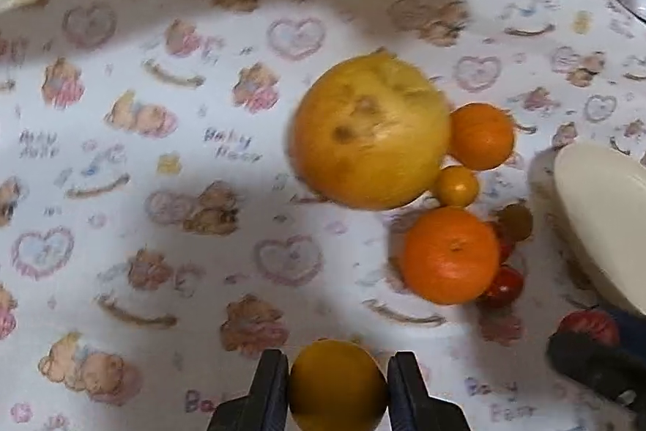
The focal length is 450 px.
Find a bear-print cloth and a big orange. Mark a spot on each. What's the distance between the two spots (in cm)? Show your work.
Bear-print cloth: at (93, 216), depth ≈ 22.1 cm
Big orange: at (451, 259), depth ≈ 21.0 cm
Gap in the image plane ≈ 18.9 cm
Depth gap = 22.1 - 21.0 = 1.1 cm
Distance = √(gap in the image plane² + depth gap²) = √(18.9² + 1.1²) = 18.9 cm
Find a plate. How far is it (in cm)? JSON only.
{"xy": [642, 249], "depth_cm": 30.3}
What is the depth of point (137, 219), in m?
0.226
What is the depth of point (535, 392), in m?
0.213
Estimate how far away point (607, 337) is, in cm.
15.0
